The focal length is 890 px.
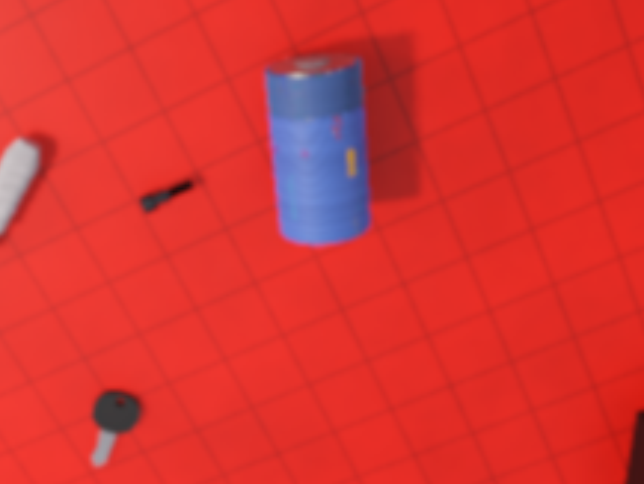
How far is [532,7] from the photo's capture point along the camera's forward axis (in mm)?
329

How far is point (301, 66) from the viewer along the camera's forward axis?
306mm

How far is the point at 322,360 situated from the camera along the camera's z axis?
37.6cm

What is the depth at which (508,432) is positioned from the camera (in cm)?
40.0

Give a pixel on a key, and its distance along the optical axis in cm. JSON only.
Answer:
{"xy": [114, 420], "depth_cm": 37.3}

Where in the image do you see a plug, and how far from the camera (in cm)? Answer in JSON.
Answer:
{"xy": [4, 194], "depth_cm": 32.1}

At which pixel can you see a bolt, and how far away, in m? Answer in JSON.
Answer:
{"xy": [161, 197], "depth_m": 0.333}

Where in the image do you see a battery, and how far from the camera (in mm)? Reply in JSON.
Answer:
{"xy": [319, 146], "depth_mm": 305}

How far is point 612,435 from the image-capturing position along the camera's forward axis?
40.6 centimetres

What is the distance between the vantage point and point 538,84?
340mm

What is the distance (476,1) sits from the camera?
1.068 ft
